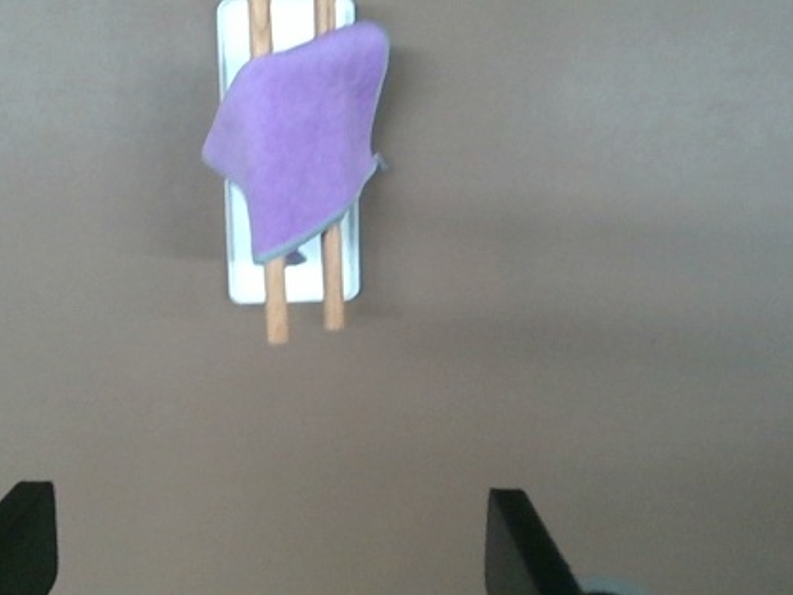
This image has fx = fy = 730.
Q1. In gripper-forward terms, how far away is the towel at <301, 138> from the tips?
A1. approx. 0.307 metres

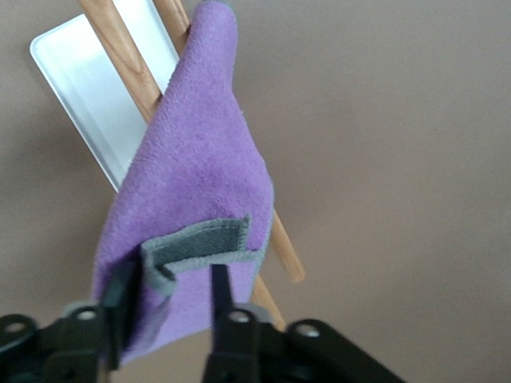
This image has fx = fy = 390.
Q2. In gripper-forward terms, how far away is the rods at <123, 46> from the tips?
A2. approx. 0.031 metres

